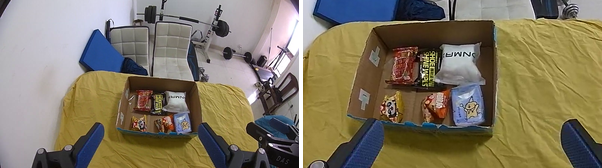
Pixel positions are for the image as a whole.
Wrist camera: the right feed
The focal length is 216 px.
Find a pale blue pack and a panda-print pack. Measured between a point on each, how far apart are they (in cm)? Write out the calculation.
Pale blue pack: pixel (469, 105), depth ≈ 48.0 cm
Panda-print pack: pixel (392, 108), depth ≈ 48.3 cm
Difference across the image ≈ 18.6 cm
Depth difference = 48.3 − 48.0 = 0.3 cm
Distance = √(difference across the image² + depth difference²) = √(18.6² + 0.3²) = 18.6 cm
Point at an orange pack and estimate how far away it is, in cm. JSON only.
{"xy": [434, 105], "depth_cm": 47.1}
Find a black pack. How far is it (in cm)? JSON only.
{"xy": [427, 68], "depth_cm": 55.6}
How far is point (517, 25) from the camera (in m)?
0.63
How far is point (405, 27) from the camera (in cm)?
53.0
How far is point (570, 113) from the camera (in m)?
0.48
